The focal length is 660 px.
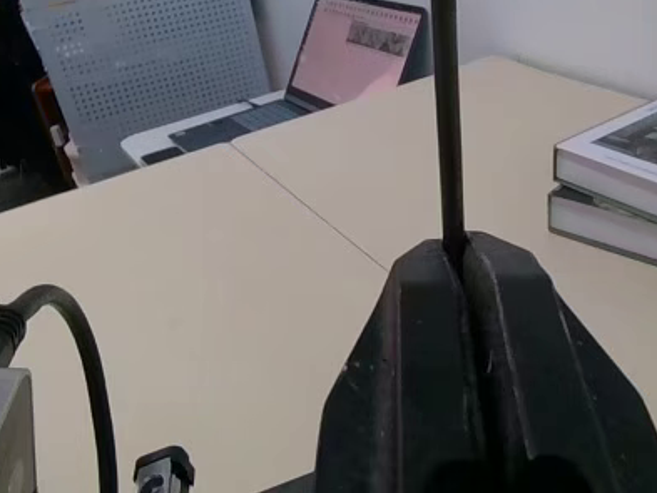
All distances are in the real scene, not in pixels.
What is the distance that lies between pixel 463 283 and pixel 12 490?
0.311ft

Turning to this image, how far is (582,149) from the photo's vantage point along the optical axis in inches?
18.11

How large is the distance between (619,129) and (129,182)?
476 millimetres

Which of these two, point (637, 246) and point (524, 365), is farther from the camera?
point (637, 246)

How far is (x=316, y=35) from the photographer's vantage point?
117.5 cm

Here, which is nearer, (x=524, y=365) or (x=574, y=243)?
(x=524, y=365)

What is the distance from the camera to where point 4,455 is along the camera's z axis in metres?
0.12

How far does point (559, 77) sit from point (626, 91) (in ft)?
0.28

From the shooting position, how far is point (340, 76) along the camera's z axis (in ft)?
3.62

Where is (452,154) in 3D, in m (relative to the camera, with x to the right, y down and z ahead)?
(0.018, -0.013, 0.095)

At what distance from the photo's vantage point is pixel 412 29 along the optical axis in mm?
959

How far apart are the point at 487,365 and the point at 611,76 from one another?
2.399ft

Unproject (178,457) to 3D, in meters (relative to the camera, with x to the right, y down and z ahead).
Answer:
(-0.039, 0.056, 0.183)

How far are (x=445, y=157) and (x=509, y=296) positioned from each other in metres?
0.03

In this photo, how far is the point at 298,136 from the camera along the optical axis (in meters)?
0.73

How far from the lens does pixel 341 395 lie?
0.229 ft

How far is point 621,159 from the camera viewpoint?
0.44m

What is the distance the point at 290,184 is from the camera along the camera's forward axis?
0.64 meters

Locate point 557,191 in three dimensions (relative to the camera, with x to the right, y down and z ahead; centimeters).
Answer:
(17.1, -4.1, 47.7)

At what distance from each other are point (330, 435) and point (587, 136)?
0.47 m
